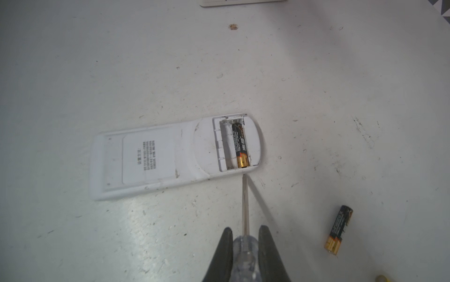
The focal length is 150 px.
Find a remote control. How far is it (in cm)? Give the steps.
Location: (170, 156)
Endpoints: (170, 124), (179, 185)
Apparent size = sqrt((179 - 170)^2 + (185 - 124)^2) = 62 px
Physical size: about 5.6 cm
Depth = focal length * physical size / apparent size = 150 * 5.6 / 62 = 13.5 cm
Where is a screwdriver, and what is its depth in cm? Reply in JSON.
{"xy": [245, 202], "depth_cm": 14.4}
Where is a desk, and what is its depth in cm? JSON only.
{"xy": [97, 61], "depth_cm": 17.2}
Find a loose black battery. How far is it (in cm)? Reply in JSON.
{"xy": [338, 229], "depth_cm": 14.6}
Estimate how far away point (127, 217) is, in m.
0.132
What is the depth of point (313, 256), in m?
0.142
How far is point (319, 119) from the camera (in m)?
0.186
